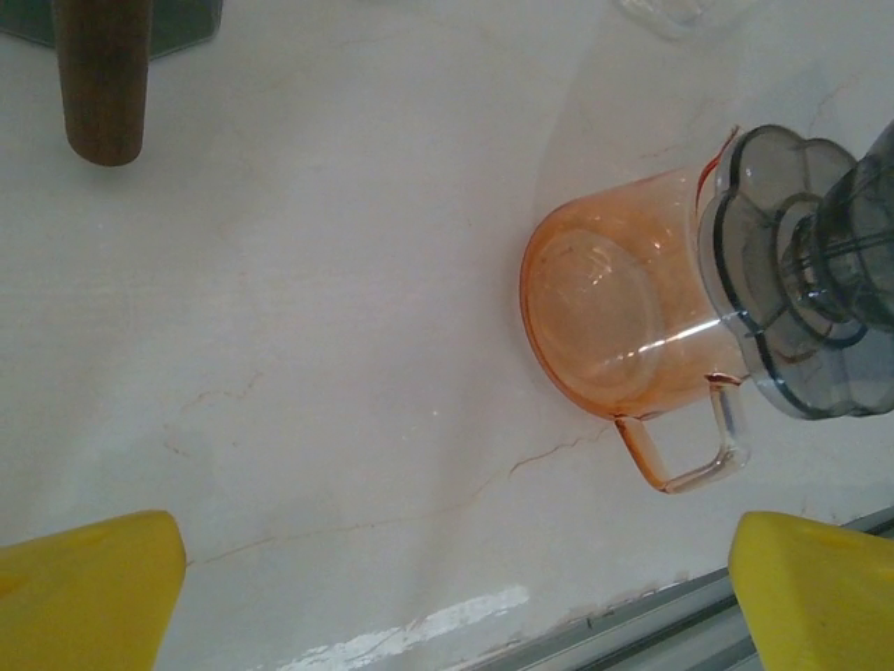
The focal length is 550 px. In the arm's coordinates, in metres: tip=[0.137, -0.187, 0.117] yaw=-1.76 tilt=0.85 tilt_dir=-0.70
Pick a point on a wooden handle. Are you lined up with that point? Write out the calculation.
Wooden handle: pixel (101, 34)
Going straight down, the gripper lands at: (304, 515)
Offset right in the picture ≈ -0.068 m
Offset up in the picture ≈ 0.107 m
Picture right, in the arm's axes = (cos(yaw), sin(yaw)) = (cos(-1.76), sin(-1.76)) = (-0.188, -0.982)
Picture up, in the arm's axes = (-sin(yaw), cos(yaw)) = (0.982, -0.188)
Move = offset right × picture right + offset up × picture up = -0.068 × (-0.188, -0.982) + 0.107 × (0.982, -0.188) = (0.118, 0.047) m
New position = tip + move = (0.137, -0.187) + (0.118, 0.047) = (0.255, -0.140) m
Length of the move = √(0.118² + 0.047²) = 0.127 m
Lined up (within 0.02 m)? 0.127 ≥ 0.02, so no
